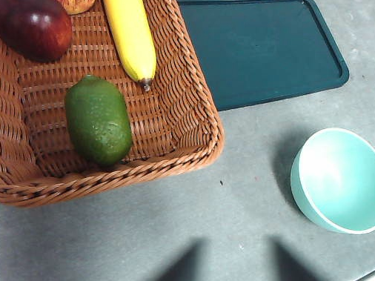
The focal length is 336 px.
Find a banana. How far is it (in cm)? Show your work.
Position in the image: (129, 30)
Endpoints: (114, 41), (151, 31)
Size in the image = √((151 − 114)² + (41 − 31)²) = 38 px
Physical size ≈ 3.9 cm
Depth = focal length × physical size / size in the image = 336 × 3.9 / 38 = 34.5 cm
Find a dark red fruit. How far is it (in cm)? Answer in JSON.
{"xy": [33, 27], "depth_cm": 28.9}
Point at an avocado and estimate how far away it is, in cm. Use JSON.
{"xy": [98, 119], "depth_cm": 28.4}
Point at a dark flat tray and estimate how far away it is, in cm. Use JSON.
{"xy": [257, 49], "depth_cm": 45.2}
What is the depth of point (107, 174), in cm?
27.1
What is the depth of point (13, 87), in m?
0.307
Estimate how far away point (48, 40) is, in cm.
30.3
